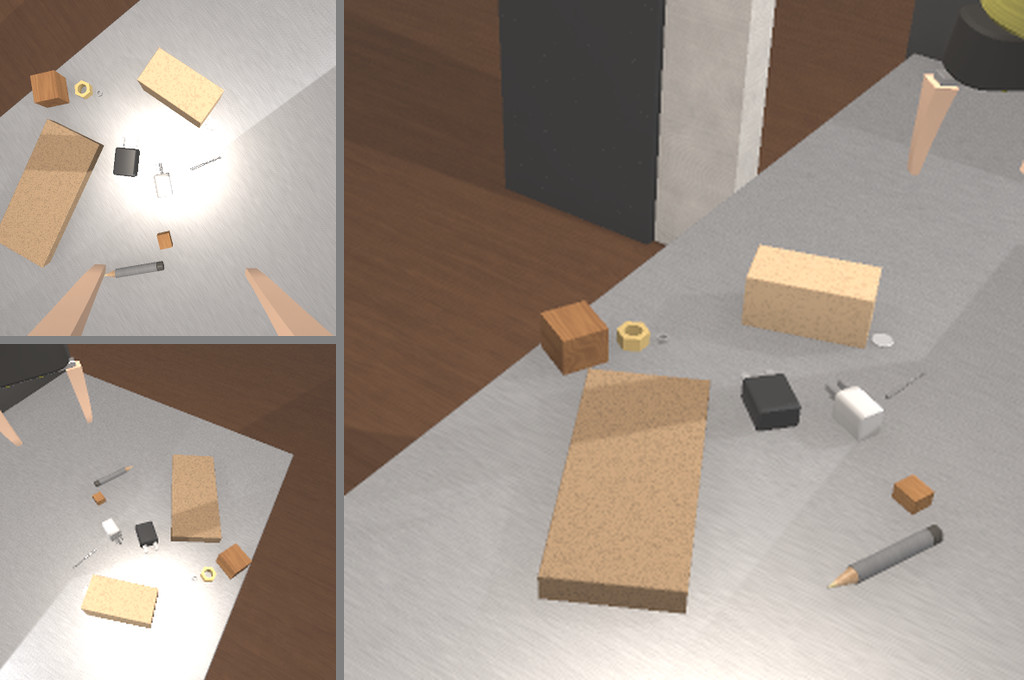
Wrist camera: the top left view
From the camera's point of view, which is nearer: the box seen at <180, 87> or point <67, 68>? The box seen at <180, 87>.
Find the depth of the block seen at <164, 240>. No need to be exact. 39 centimetres.
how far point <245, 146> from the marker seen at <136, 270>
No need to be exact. 27 centimetres.
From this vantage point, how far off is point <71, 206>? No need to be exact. 40 centimetres.
